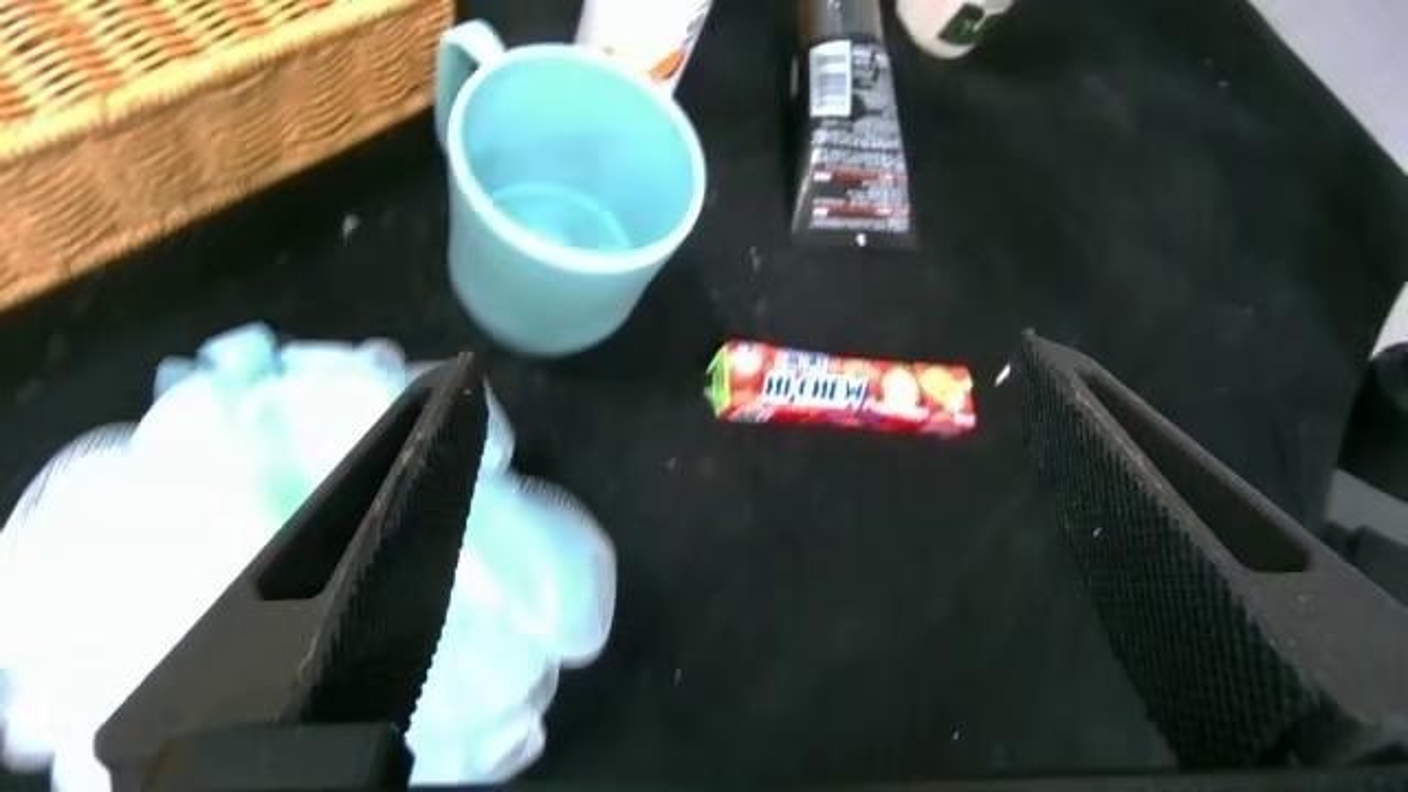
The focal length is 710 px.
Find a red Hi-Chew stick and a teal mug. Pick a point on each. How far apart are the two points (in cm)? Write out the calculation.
Red Hi-Chew stick: at (775, 386), depth ≈ 29.9 cm
Teal mug: at (568, 141), depth ≈ 25.6 cm
Gap in the image plane ≈ 11.9 cm
Depth gap = 29.9 - 25.6 = 4.3 cm
Straight-line distance = sqrt(gap in the image plane^2 + depth gap^2) = sqrt(11.9^2 + 4.3^2) = 12.7 cm
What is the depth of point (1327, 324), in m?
0.478
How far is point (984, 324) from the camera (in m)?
0.376
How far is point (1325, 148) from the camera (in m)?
0.548
